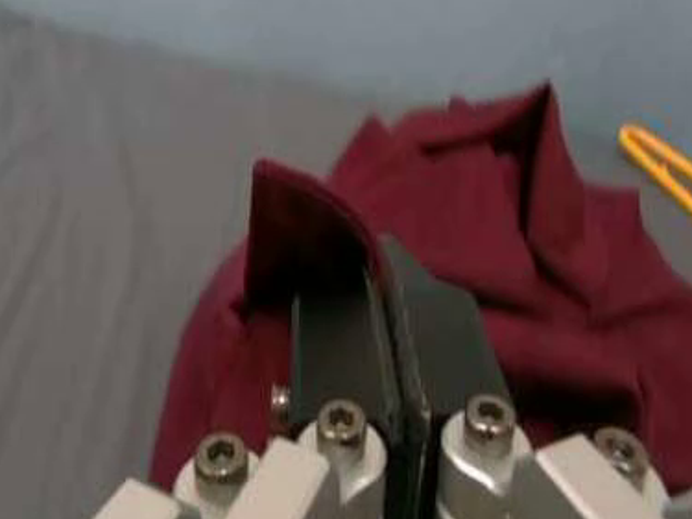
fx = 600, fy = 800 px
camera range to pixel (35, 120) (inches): 19
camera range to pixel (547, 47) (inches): 30
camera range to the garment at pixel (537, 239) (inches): 20
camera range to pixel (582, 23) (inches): 30
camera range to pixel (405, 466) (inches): 4
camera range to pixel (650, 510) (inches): 3
